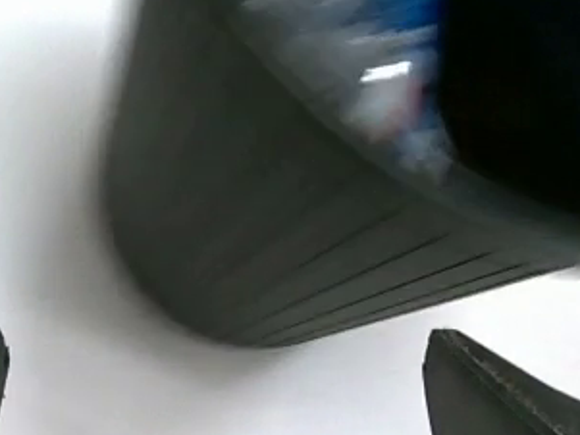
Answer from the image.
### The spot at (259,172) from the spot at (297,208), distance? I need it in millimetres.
17 mm.

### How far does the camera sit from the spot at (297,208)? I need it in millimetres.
236 mm.

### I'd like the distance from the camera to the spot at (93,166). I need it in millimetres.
428 mm.

